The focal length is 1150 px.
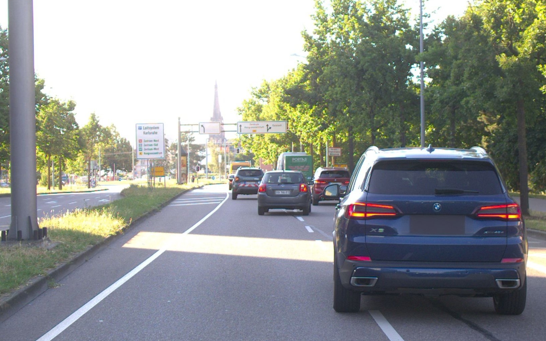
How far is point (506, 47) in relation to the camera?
100 ft

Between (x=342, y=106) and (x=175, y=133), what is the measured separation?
11.0 m

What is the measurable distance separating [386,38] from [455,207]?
1584 inches

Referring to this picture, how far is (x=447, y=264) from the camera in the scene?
1058cm

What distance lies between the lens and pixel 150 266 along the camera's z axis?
700 inches

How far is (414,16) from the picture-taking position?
1963 inches

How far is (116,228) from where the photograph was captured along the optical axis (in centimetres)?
2444

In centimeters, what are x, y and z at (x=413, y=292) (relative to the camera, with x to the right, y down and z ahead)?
(129, 111, 1051)

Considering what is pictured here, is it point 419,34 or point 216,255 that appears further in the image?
point 419,34

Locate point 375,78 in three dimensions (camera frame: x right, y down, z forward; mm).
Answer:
(4371, -3898, 49286)

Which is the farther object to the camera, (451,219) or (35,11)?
(35,11)

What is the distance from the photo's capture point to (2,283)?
12718 mm

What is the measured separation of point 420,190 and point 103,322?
3.39m

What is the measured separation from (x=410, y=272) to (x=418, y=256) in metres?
0.17

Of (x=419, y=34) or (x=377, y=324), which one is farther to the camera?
(x=419, y=34)

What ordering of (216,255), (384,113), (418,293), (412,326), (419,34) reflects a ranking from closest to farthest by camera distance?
1. (418,293)
2. (412,326)
3. (216,255)
4. (419,34)
5. (384,113)

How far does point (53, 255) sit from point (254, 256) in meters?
4.53

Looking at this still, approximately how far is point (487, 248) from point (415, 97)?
4160 cm

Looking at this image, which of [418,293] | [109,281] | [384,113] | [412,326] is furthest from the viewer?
[384,113]

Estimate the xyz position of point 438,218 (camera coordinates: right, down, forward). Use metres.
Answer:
(1.53, 0.44, 10.60)

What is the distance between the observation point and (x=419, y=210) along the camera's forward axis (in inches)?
416

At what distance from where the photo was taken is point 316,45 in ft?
234

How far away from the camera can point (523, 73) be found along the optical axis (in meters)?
29.3
